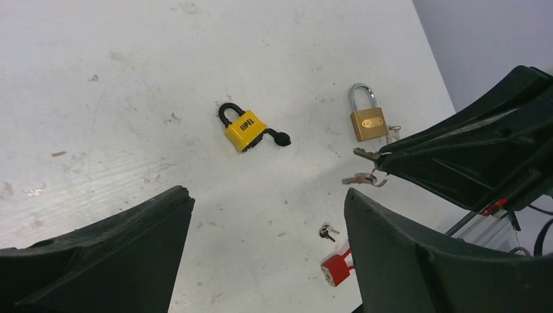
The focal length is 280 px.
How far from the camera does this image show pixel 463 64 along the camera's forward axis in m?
0.627

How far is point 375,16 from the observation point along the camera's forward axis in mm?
557

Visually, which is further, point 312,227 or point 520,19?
point 520,19

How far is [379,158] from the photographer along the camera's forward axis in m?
0.218

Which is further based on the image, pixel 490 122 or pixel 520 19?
pixel 520 19

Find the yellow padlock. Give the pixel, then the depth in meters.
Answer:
(245, 129), 0.362 meters

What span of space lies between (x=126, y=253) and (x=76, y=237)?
1.5 centimetres

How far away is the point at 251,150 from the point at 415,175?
22.6 cm

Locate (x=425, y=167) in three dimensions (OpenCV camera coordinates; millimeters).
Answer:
(113, 5, 210)

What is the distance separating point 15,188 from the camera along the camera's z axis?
273 mm

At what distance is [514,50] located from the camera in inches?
21.63

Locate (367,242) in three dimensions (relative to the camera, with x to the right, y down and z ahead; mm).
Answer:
(36, 32, 108)

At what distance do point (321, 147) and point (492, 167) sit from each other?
0.257 metres

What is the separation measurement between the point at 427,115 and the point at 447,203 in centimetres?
18.3

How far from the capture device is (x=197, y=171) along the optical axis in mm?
354

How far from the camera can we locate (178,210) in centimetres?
13.0

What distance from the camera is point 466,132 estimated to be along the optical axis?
0.202 m

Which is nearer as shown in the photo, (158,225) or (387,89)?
(158,225)
